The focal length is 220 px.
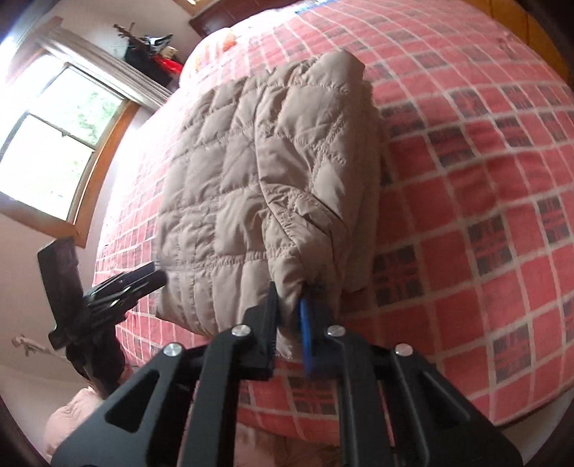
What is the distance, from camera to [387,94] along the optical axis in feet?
0.712

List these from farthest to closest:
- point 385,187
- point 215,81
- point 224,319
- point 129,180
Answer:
point 129,180 → point 215,81 → point 385,187 → point 224,319

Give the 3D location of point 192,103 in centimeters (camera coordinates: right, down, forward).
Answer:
(-28.4, -39.4, 52.3)

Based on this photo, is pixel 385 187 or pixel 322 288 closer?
pixel 322 288

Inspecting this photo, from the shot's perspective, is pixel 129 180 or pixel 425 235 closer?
pixel 425 235

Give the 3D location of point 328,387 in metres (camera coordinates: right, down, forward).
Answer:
(0.038, 0.140, 0.167)

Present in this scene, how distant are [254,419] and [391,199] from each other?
0.920ft

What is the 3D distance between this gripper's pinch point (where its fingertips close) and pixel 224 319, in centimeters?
6.2

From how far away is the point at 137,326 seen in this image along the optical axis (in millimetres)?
352

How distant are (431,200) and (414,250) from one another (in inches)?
1.98

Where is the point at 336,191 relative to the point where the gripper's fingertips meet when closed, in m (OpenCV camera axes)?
(0.029, -0.064, 0.004)

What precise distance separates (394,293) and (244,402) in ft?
0.669

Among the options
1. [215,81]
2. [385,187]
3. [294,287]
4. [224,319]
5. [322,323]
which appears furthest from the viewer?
[215,81]

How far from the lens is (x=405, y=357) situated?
63 mm

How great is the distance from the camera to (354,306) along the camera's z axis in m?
0.180

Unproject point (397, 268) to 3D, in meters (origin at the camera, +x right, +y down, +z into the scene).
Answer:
(0.093, 0.027, 0.170)

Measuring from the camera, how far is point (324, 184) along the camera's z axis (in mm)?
137

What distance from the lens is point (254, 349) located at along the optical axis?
0.074 meters

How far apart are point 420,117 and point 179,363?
0.955 ft

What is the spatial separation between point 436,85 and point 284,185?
248mm

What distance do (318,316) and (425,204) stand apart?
15.1cm

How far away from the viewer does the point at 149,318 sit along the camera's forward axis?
333 millimetres

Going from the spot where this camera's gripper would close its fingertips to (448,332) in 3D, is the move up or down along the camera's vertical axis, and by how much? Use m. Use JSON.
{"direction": "down", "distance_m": 0.042}

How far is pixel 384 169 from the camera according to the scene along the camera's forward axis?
0.662 feet

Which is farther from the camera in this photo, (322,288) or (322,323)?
(322,288)

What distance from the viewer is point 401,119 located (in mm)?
203

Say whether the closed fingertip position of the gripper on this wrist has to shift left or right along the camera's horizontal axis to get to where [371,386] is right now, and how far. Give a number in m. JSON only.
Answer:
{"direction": "right", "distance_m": 0.024}
